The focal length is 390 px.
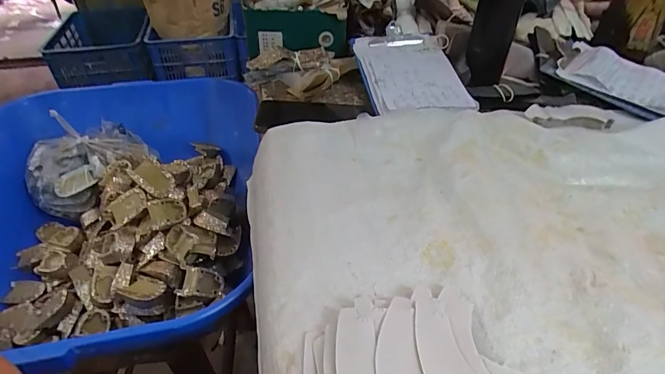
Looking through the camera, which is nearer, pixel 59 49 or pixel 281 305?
pixel 281 305

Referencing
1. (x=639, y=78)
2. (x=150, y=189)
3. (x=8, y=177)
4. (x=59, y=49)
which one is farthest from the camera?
(x=59, y=49)

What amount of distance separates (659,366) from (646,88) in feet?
1.666

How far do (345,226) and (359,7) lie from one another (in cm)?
47.3

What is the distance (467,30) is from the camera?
0.663 meters

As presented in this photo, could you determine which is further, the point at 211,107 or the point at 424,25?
the point at 211,107

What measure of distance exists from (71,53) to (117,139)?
1424 millimetres

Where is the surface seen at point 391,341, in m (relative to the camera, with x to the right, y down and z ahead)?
(0.042, 0.111, 0.282)

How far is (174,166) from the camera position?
608 mm

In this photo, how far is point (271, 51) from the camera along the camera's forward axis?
2.096 feet

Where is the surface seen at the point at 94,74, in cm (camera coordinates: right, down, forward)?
(-105.7, -49.8, 174.7)

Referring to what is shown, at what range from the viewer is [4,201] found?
0.693 metres

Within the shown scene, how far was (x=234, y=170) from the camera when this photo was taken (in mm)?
780

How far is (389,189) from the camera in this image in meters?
0.445

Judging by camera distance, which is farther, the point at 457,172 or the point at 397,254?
the point at 457,172

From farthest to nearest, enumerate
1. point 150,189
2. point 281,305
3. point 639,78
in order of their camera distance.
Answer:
point 639,78 > point 150,189 > point 281,305

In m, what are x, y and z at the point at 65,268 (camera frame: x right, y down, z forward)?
(-0.406, 0.124, 0.598)

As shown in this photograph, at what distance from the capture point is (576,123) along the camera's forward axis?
55.8 cm

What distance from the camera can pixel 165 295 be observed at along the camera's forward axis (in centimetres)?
51.6

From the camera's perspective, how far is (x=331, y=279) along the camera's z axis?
346mm

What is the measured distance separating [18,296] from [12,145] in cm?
29.0

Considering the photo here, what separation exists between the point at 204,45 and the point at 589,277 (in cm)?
177.7

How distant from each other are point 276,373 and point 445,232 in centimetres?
20.7
